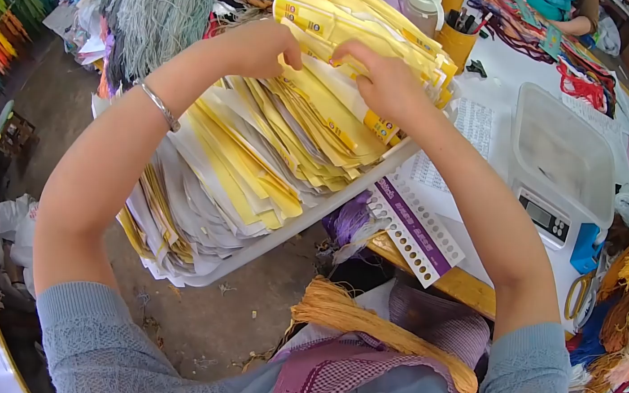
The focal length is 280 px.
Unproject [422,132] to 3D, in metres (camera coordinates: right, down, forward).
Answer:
(0.117, -0.067, 0.278)

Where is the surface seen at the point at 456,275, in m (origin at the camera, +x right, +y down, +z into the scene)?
(0.225, 0.129, 0.391)

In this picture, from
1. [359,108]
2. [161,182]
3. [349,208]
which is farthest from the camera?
[349,208]

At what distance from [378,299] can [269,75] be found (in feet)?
1.65

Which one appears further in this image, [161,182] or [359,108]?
[359,108]

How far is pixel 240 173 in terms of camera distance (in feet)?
1.07

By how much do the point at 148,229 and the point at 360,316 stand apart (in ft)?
1.37

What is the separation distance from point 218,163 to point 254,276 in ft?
2.65

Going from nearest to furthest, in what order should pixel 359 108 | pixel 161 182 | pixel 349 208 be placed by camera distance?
pixel 161 182 < pixel 359 108 < pixel 349 208

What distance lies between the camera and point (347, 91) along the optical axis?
1.245 feet

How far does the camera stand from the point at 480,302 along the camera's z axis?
37.3 centimetres

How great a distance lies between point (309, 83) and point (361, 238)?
0.819 ft

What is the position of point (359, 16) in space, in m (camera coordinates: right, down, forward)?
(0.064, -0.247, 0.323)

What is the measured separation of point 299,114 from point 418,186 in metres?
0.23

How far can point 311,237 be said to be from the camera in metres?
1.05

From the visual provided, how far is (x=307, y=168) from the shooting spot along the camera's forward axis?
34.1 cm

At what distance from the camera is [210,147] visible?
0.33 m

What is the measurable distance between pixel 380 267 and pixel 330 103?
39.2 cm

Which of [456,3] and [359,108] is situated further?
[456,3]

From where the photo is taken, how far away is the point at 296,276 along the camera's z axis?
103.1 centimetres

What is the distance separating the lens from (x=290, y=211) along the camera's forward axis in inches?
12.61

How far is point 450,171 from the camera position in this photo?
27.4cm

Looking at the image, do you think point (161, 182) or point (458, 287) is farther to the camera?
point (458, 287)
